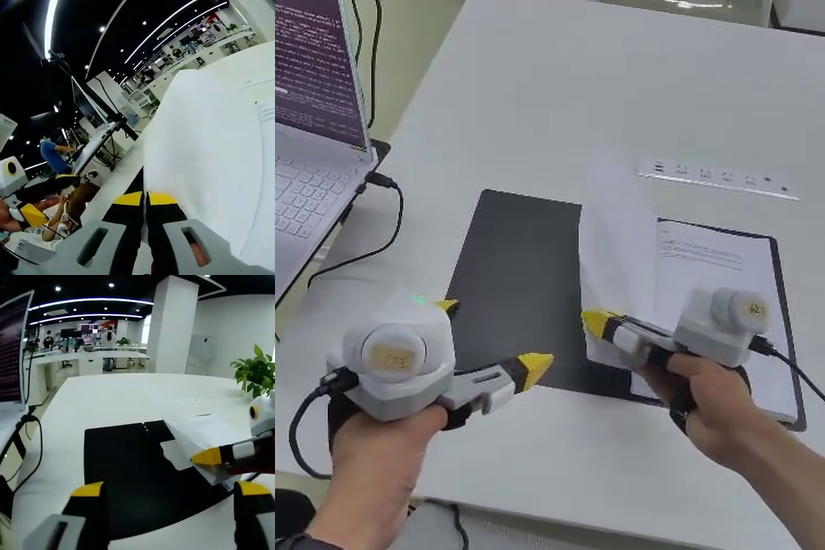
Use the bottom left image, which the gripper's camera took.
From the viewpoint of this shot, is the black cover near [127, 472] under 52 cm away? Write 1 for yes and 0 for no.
1
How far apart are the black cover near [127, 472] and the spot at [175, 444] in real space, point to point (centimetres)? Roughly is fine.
16 cm
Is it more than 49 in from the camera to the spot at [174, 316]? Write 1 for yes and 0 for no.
1
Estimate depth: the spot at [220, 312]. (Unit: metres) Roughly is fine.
2.43 m
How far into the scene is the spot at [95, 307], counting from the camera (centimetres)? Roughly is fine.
527 cm
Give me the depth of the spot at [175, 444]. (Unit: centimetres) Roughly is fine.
38 cm
